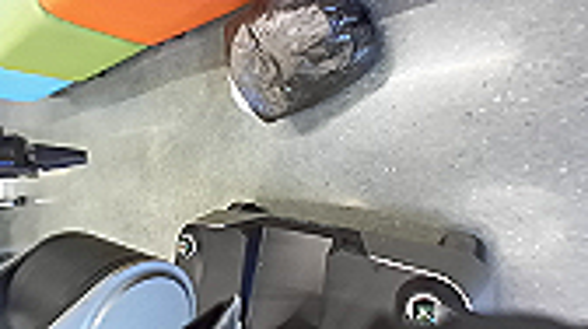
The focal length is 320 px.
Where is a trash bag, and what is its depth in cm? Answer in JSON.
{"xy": [306, 43], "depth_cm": 68.3}
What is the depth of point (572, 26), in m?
0.58
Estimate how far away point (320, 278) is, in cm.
60.4
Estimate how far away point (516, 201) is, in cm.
62.4
